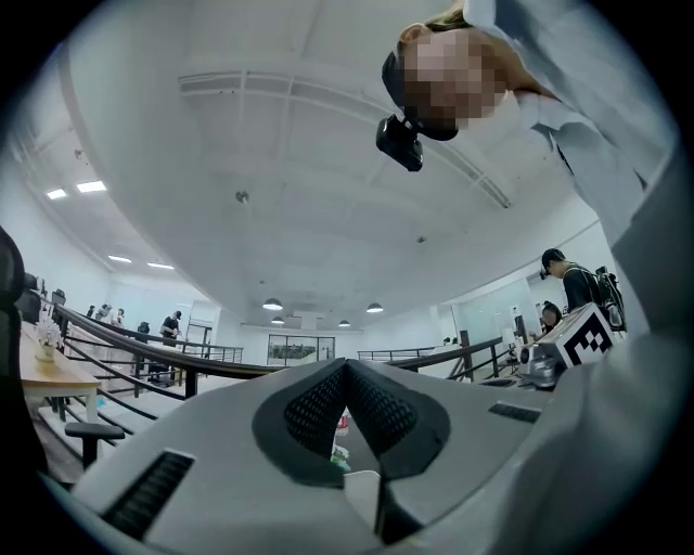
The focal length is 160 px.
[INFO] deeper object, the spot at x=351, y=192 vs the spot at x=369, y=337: the spot at x=369, y=337
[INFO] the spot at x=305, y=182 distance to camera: 2.42 m
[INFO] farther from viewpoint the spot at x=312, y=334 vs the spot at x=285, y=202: the spot at x=312, y=334
